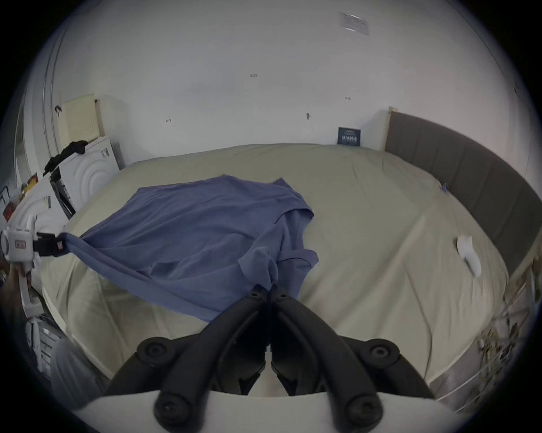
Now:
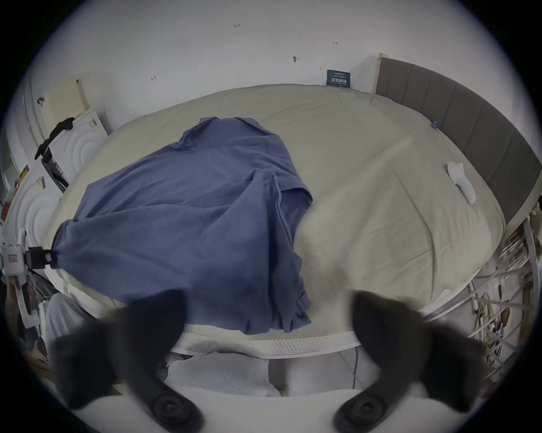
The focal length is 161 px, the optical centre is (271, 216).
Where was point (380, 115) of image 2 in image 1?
[394, 188]
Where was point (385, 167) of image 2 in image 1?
[399, 270]
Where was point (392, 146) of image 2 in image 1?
[407, 235]
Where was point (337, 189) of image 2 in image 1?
[353, 310]
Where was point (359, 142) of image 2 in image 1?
[376, 238]
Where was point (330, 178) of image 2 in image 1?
[347, 296]
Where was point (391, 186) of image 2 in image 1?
[403, 294]
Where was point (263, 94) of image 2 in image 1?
[277, 159]
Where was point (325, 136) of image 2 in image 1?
[343, 233]
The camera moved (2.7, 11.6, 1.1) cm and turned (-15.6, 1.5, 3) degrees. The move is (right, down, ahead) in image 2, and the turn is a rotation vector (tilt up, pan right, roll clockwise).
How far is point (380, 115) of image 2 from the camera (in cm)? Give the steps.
Match in image 1: (394, 188)
Lens distortion: too large to triangulate
Depth ≈ 40.9 cm
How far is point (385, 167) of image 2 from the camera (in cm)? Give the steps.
Match in image 1: (399, 270)
Lens distortion: too large to triangulate
Depth ≈ 24.5 cm
